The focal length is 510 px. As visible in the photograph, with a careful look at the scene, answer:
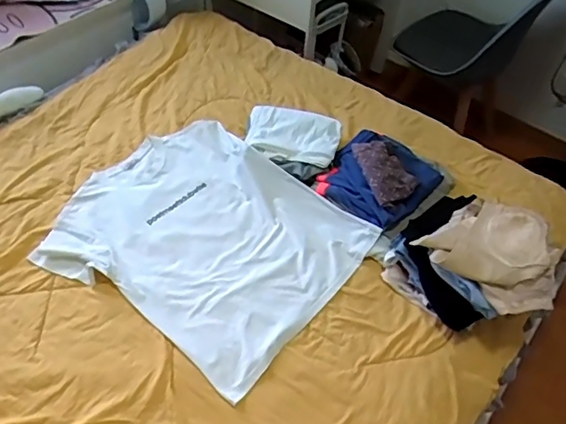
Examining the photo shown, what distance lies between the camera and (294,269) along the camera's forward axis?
3.845 ft

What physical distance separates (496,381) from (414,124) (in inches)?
29.36

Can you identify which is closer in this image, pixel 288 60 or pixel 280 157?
pixel 280 157

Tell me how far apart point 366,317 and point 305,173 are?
0.399 meters

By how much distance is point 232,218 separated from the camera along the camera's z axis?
126.2 cm

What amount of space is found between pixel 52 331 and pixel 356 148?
819 mm

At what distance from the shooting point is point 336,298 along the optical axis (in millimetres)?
1134

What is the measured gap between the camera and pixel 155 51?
1.627 m

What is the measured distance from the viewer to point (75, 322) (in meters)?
1.061

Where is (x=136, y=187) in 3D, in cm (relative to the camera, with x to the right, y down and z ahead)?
(-37.1, -6.2, 128.8)

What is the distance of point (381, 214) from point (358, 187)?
0.087 meters

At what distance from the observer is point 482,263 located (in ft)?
3.405

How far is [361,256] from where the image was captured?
1213 mm

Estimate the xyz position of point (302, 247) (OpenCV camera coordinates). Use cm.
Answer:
(4.6, 8.4, 119.9)

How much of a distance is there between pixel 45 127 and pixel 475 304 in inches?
46.56

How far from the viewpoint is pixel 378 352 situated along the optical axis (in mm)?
1055

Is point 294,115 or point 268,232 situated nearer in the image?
point 268,232

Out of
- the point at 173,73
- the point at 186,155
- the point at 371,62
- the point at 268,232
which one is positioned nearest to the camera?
the point at 268,232

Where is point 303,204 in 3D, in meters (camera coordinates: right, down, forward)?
(0.050, -0.019, 1.282)

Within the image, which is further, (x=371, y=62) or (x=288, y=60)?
(x=371, y=62)

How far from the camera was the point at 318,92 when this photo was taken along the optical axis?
1.534 m

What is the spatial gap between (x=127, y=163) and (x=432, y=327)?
85.5 cm

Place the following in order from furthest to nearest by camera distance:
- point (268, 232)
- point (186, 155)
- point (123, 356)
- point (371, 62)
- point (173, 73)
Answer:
point (371, 62) > point (173, 73) > point (186, 155) > point (268, 232) > point (123, 356)
